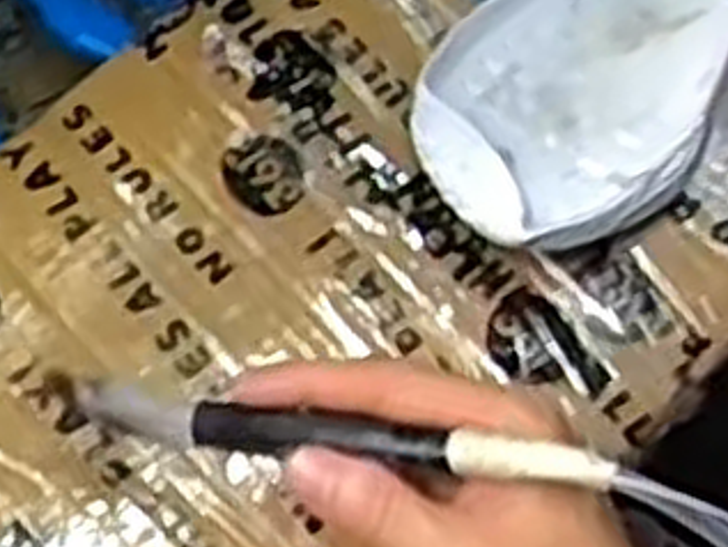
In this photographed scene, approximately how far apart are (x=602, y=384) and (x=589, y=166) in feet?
0.262

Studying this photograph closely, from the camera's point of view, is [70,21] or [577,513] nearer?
[577,513]

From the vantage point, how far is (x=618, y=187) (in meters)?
0.603

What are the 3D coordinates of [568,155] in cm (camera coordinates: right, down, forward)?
(7.6, -4.5, 62.1)

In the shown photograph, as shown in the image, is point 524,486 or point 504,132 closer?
point 524,486

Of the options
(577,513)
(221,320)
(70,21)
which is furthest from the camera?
(70,21)

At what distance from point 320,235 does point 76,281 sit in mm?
92

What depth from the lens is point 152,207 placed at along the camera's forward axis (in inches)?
23.92

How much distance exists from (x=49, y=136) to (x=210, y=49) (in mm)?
74

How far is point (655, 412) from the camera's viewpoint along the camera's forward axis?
1.994ft

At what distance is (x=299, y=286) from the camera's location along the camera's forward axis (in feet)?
1.987

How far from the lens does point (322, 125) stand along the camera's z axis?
63.2cm

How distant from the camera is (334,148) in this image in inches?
24.69

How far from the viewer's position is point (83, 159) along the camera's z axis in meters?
0.612

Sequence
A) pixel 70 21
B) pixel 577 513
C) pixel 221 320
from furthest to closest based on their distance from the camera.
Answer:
pixel 70 21, pixel 221 320, pixel 577 513

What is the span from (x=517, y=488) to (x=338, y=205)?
165mm

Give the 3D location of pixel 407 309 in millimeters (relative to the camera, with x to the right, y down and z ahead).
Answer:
(16, 13, 608)

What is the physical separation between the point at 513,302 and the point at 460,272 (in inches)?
0.87

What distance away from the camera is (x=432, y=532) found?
0.486 m

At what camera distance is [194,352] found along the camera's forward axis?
0.592 meters

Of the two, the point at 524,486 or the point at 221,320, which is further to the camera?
the point at 221,320

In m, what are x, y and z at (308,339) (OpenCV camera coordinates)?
(-0.020, 0.023, 0.594)

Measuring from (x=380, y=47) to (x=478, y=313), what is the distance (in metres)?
0.115
